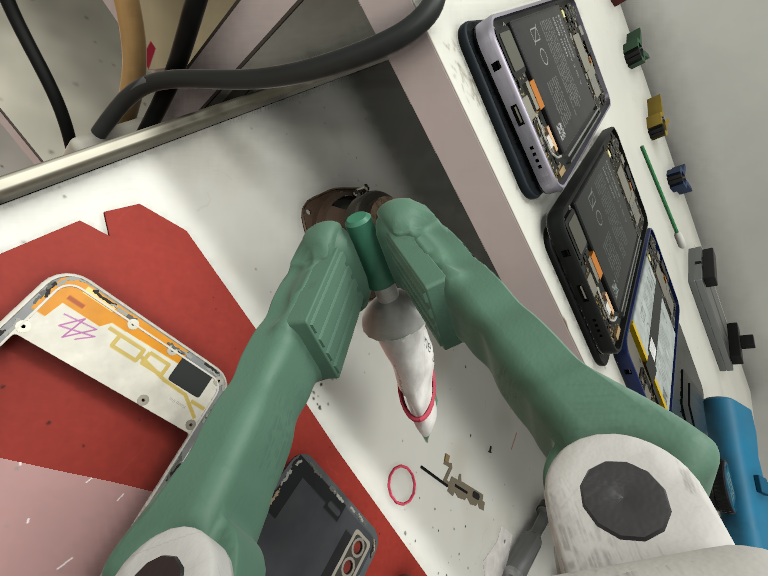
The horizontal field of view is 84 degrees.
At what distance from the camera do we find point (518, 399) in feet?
0.255

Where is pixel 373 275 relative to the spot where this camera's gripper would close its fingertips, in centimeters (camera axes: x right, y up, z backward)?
(0.0, -0.8, 0.5)

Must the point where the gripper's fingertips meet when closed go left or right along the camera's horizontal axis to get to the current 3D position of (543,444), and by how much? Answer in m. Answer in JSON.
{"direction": "right", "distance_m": 0.031}

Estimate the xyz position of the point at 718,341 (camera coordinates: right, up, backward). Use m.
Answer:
(0.352, -0.056, -0.453)

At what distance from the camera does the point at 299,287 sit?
11.1 cm

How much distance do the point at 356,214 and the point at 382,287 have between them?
0.024m

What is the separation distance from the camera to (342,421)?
22.5 centimetres

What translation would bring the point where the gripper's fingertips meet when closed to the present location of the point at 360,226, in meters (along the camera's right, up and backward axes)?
(-0.003, 0.005, 0.015)

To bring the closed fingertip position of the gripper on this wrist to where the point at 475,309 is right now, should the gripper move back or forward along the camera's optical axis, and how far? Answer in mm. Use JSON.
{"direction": "back", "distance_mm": 47}

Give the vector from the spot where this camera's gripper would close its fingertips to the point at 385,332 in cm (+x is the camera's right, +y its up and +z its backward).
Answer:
(0.4, -2.6, -0.1)

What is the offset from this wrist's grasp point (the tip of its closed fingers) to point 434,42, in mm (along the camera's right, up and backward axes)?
(21, 73, -14)

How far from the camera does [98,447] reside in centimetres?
14.7

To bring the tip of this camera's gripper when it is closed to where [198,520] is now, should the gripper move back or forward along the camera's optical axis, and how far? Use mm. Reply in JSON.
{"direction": "back", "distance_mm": 65}

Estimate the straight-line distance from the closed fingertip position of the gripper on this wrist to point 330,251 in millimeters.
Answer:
20

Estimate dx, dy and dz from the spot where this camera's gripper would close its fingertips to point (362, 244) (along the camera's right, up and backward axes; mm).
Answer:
(-3, 0, 11)

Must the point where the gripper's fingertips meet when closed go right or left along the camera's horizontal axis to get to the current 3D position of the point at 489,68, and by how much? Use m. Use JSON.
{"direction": "right", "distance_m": 0.044}

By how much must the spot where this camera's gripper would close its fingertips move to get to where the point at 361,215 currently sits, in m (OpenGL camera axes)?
(-0.003, 0.009, 0.012)

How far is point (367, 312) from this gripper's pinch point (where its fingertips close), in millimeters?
22
